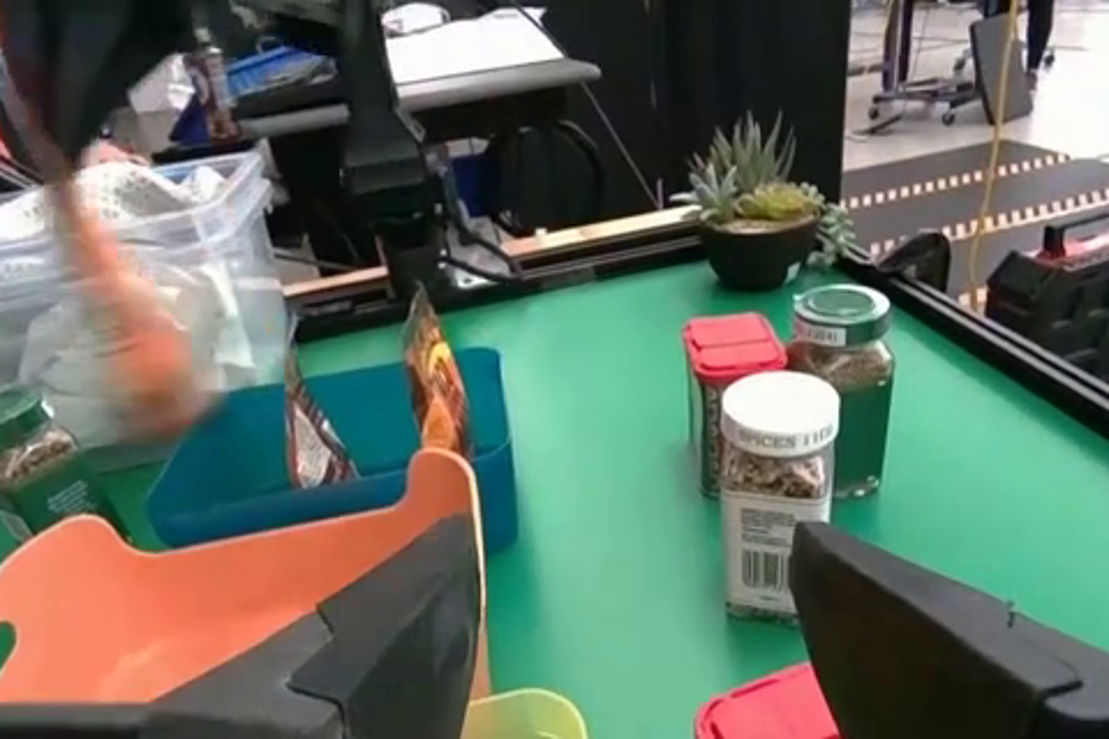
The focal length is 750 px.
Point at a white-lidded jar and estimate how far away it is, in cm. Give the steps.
Position in the image: (779, 405)
Opposite edges: (721, 492), (830, 495)
Span in the image = √((830 − 721)² + (495 − 492)²) = 109 px
Real span ≈ 4.2 cm
Distance from the camera = focal length × real span / span in the image = 750 × 4.2 / 109 = 28.9 cm
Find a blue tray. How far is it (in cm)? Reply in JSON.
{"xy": [204, 486], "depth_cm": 42.1}
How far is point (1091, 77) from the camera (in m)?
4.892
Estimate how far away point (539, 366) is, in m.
0.596
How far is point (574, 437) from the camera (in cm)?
49.8
